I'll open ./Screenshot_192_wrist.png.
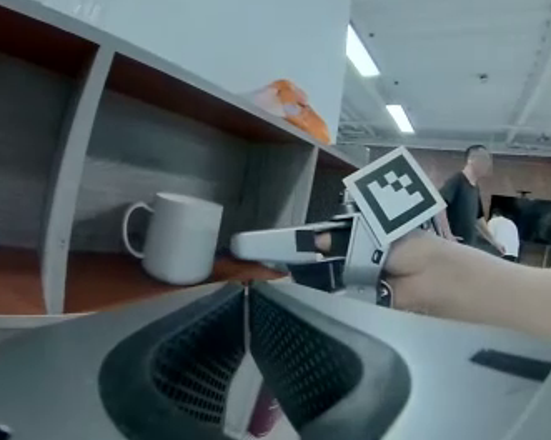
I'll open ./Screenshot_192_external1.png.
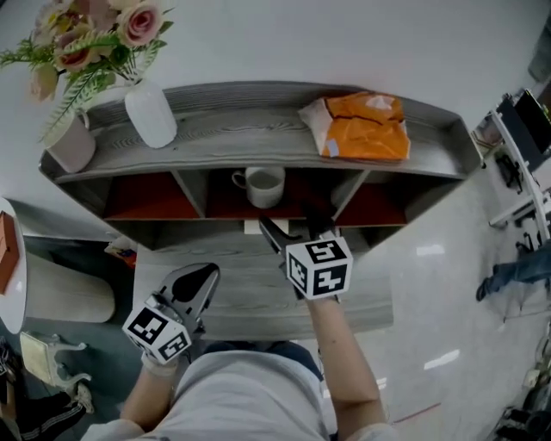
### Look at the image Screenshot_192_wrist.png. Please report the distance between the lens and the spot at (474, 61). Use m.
2.052 meters.

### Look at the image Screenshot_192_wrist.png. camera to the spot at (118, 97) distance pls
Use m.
0.245 meters.

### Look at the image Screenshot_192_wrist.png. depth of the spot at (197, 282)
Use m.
0.289 meters.

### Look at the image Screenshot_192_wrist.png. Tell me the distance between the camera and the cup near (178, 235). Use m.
0.261 meters.

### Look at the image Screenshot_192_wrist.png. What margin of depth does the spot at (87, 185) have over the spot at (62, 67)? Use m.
0.086 meters.

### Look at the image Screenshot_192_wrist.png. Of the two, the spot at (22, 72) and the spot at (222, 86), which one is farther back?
The spot at (222, 86).

